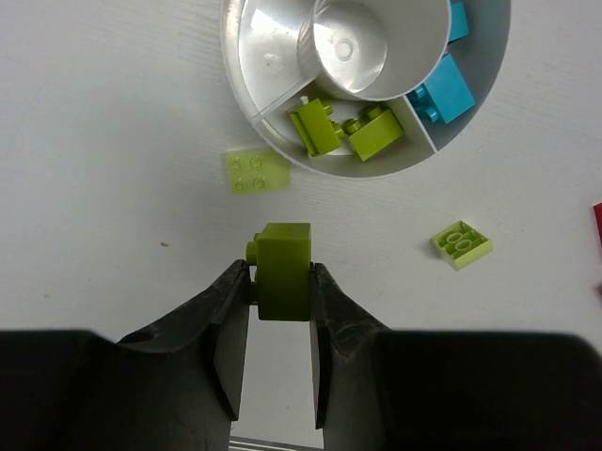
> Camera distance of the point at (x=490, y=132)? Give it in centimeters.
Approx. 29.8 cm
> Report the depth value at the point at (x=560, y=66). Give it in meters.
Approx. 0.283 m
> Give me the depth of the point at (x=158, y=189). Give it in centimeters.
Approx. 30.1 cm
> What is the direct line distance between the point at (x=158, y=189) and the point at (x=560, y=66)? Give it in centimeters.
Approx. 33.1 cm
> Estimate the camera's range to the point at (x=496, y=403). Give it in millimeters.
Approx. 30 mm
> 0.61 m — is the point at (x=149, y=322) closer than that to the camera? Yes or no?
Yes
